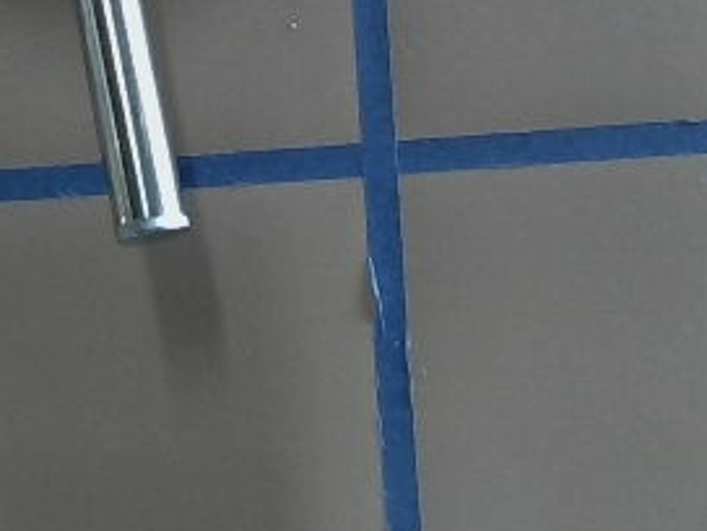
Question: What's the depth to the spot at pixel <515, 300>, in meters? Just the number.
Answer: 0.350

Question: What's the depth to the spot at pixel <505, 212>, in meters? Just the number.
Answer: 0.348

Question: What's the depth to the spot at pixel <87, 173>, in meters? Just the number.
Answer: 0.352

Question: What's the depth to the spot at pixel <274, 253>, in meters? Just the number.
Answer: 0.351

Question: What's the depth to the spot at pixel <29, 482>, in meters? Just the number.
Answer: 0.356

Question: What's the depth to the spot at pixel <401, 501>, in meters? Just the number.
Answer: 0.353

